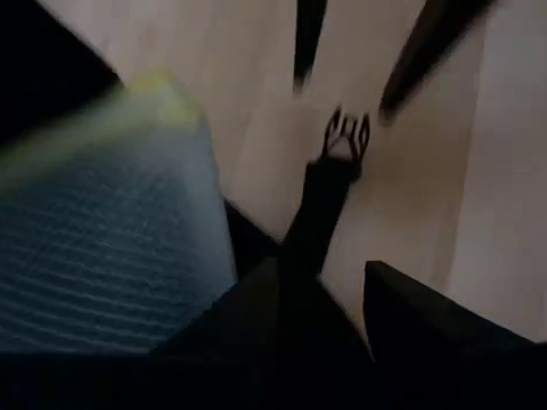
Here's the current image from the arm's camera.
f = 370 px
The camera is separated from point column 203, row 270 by twenty centimetres.
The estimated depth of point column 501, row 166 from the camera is twenty centimetres.
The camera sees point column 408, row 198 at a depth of twenty centimetres.
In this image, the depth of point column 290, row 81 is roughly twenty-four centimetres.
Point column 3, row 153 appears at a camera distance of twenty-four centimetres.
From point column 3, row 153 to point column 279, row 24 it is twenty centimetres.
